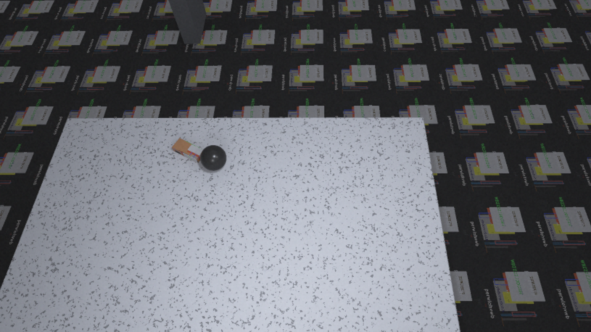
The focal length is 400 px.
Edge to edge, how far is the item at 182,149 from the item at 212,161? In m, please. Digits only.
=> 0.013
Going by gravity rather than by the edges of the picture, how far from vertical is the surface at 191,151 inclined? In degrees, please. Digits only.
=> 89
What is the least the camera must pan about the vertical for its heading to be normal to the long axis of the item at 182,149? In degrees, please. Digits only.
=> 29
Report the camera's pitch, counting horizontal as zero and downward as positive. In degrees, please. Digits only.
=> 60
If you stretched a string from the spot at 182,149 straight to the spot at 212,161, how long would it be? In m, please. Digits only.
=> 0.115
